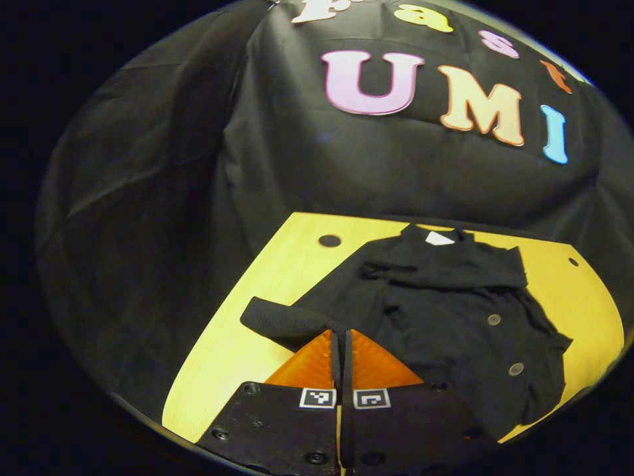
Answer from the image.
Q1. What is the distance between the spot at pixel (467,326) and the yellow wooden table near (233,357), measured point to point? Reply in plain English.
A1. 32.6 centimetres

Q2. What is the distance between the garment near (451,311) and the spot at pixel (292,301), measured point to point? Reply in plain English.
A2. 24.2 centimetres

Q3. What is the distance between the spot at pixel (512,207) and the spot at pixel (467,336), measured point to point? Reply in plain English.
A3. 68.6 centimetres

